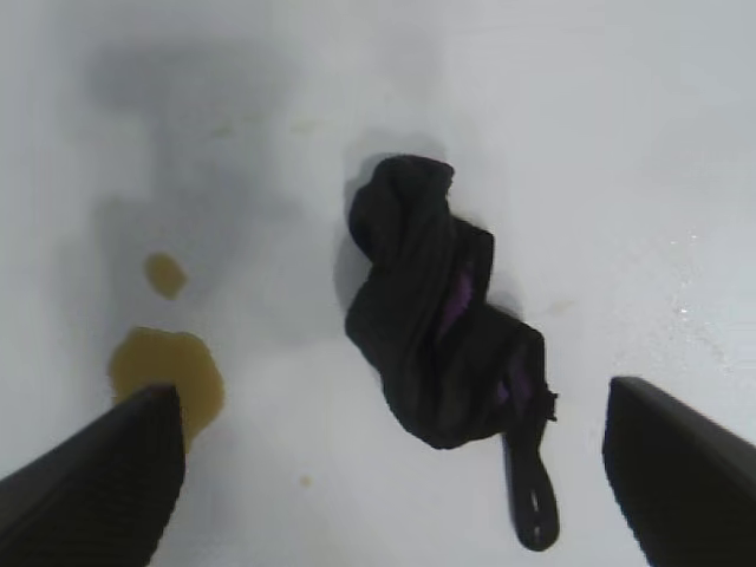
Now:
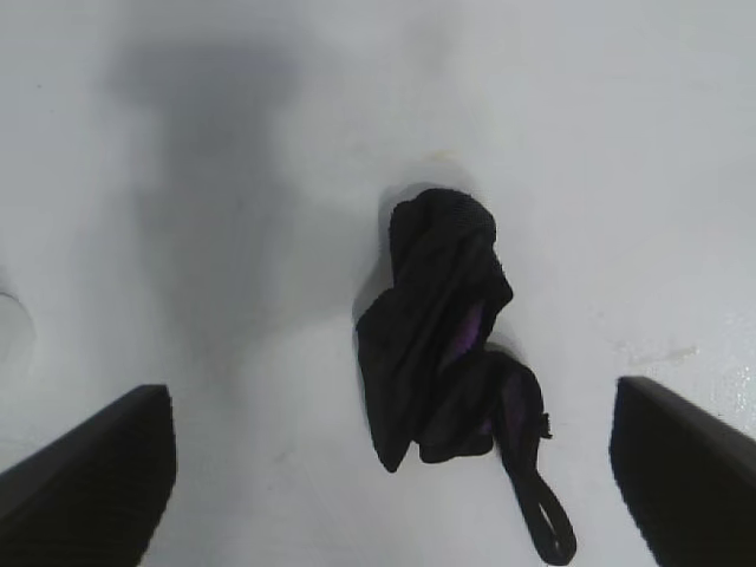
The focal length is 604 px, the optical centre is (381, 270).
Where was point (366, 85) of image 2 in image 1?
[220, 64]
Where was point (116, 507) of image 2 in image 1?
on the gripper
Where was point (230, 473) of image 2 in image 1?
hidden
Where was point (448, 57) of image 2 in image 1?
[298, 26]
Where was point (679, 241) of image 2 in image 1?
[546, 192]
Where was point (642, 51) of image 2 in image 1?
out of view
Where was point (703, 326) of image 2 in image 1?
[578, 276]
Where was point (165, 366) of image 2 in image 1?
[57, 378]
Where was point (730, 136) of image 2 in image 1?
[586, 77]
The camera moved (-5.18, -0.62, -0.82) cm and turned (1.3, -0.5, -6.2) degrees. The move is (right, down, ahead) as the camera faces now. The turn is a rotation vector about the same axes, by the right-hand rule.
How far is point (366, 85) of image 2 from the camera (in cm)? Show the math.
Same point in image 1: (220, 64)
Lens distortion: small
Without the rotation = (220, 64) rotated by (-1.3, 0.5, 6.2) degrees = (249, 64)
Parallax in x = 249 − 366 = -117 px
Pixels from centre = 249 − 381 = -132 px
Depth = (focal length × move right − pixels from centre × move ahead) ÷ parallax = (604 × (-5.18) − (-132) × (-0.82)) ÷ (-117) = (-3128.72 − 108.24) ÷ (-117) = -3236.96 ÷ (-117) = 27.7 cm
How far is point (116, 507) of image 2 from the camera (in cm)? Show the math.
Same point in image 1: it moves with the camera, so can't triangulate
Estimated depth ≈ 9.8 cm
